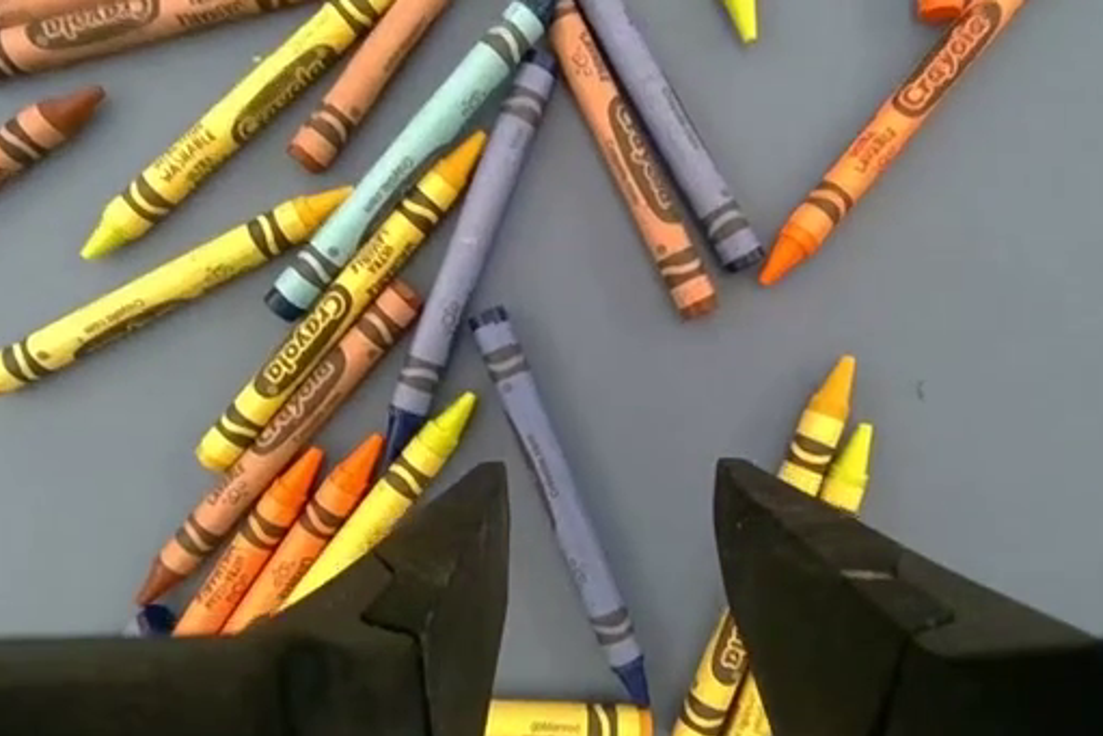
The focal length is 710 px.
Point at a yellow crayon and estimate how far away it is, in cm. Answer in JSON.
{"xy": [370, 270], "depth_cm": 14.8}
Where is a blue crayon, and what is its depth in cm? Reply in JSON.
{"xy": [506, 359], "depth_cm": 14.9}
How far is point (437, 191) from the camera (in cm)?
14.8
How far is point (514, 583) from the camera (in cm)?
15.5
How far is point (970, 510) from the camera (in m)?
0.152
